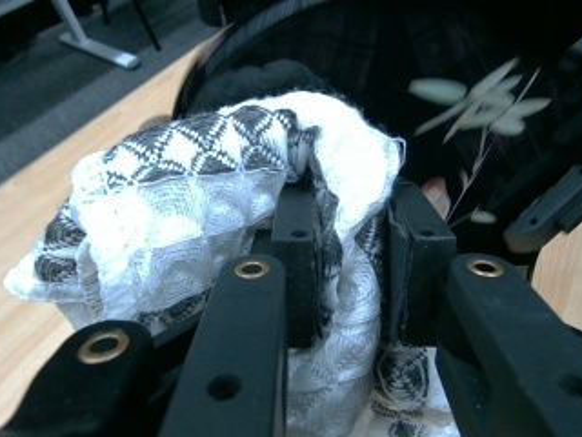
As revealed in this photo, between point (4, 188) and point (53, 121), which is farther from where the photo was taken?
point (53, 121)

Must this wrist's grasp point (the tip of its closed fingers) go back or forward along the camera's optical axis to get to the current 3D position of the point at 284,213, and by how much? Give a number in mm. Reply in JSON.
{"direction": "back", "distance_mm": 21}

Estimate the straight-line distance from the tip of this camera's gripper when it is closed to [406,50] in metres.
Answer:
0.048

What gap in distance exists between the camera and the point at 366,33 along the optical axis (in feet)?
0.362

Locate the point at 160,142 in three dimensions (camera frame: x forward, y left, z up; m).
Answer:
(0.093, 0.030, 0.017)

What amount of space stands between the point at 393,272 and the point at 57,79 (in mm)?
2051

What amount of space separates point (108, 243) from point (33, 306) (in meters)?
0.305

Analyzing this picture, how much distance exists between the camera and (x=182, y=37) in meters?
1.872

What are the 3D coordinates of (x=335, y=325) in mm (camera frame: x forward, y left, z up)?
(87, -10, -24)

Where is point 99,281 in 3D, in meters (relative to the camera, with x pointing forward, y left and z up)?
(0.093, 0.044, -0.014)

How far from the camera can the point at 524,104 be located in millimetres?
123

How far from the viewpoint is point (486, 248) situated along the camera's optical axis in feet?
0.529

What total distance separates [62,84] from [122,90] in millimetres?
287

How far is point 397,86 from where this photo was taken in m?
0.116

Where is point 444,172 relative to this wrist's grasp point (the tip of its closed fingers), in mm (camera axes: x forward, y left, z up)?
(28, -42, 12)

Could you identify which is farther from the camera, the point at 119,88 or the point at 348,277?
the point at 119,88

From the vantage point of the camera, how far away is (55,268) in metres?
0.099

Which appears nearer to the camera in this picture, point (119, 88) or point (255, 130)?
point (255, 130)

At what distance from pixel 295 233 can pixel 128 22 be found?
2305mm

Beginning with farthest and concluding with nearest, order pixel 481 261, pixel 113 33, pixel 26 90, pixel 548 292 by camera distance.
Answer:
pixel 113 33, pixel 26 90, pixel 548 292, pixel 481 261

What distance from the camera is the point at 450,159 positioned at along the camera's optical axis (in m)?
0.132

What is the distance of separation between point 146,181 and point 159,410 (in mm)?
50

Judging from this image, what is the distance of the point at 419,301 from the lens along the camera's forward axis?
0.267 ft

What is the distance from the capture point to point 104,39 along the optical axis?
1.926m

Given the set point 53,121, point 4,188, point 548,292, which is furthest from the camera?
point 53,121

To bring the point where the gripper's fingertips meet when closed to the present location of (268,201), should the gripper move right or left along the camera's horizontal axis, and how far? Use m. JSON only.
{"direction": "left", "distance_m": 0.018}

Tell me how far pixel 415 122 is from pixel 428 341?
0.067 meters
